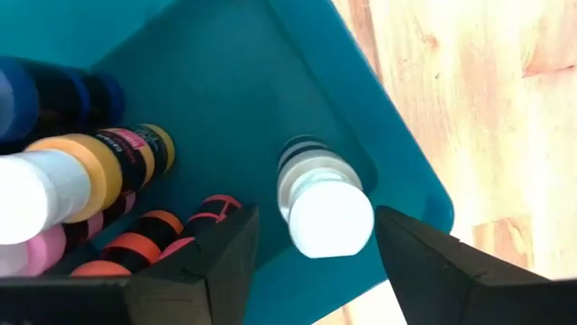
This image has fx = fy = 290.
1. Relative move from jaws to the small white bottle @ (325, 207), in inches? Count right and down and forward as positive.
(0.0, -0.5, -0.6)
